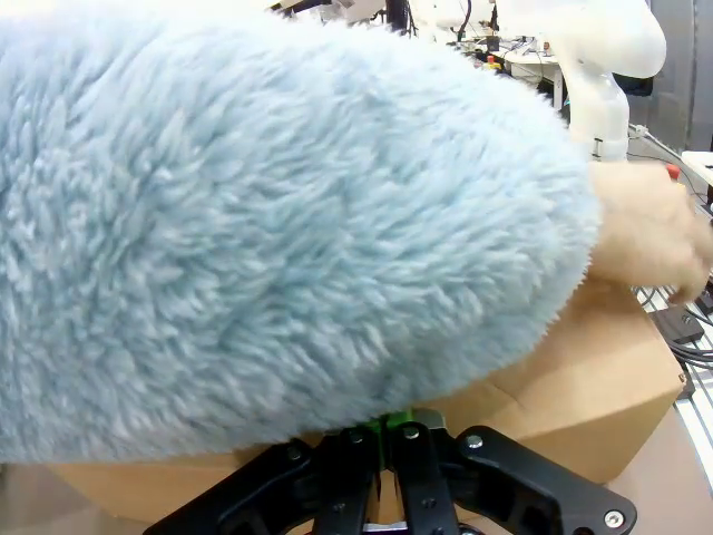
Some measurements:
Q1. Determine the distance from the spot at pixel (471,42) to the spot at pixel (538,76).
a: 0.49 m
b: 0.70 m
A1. a: 0.49 m

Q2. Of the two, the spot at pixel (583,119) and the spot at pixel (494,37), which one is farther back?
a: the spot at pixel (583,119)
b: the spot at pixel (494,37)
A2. b: the spot at pixel (494,37)

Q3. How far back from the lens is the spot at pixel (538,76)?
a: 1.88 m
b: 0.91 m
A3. a: 1.88 m

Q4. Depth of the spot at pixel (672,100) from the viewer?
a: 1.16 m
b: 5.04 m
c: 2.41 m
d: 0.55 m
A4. c: 2.41 m

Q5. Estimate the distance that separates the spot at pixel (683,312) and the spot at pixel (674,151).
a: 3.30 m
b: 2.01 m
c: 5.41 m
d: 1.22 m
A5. a: 3.30 m

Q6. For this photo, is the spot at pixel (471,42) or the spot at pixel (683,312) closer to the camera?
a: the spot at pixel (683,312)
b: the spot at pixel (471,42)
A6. a: the spot at pixel (683,312)

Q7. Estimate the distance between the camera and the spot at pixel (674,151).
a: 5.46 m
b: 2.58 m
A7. b: 2.58 m

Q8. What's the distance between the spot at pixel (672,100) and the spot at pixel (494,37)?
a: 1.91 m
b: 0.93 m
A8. a: 1.91 m

